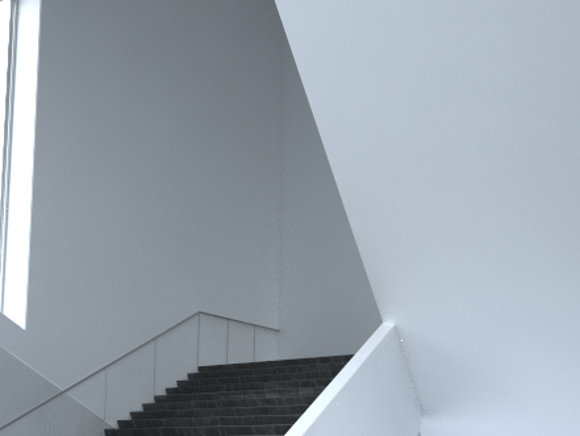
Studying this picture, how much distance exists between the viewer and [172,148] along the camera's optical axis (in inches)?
909

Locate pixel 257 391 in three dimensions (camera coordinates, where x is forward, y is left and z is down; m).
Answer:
(19.82, 0.56, 2.97)

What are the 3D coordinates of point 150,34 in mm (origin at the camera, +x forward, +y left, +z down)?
(22777, 2692, -3512)

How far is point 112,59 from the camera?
21.6 meters

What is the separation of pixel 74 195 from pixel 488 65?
9.86 m

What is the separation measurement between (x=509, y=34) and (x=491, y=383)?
21.4ft

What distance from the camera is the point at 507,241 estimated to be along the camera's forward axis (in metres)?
14.2

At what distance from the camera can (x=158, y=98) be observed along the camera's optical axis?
22804 mm

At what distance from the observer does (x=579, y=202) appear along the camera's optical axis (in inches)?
507

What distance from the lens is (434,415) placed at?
1854 centimetres

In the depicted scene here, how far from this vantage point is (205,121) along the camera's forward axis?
24296 millimetres

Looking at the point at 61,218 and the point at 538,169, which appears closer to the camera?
the point at 538,169

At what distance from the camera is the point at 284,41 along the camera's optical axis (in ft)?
91.0

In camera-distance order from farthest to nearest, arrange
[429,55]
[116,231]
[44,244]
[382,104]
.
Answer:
[116,231]
[44,244]
[382,104]
[429,55]

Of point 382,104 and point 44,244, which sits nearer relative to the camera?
point 382,104

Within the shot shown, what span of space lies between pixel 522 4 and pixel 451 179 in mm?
3051

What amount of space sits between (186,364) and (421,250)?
8583 millimetres

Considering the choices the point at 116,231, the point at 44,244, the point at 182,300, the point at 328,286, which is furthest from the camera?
the point at 328,286

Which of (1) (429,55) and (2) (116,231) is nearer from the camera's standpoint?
(1) (429,55)

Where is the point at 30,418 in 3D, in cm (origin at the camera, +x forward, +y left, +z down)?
(1861, 418, 323)

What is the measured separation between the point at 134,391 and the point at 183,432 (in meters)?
2.60

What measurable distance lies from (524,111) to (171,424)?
967 cm

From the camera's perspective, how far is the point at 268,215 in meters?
26.4
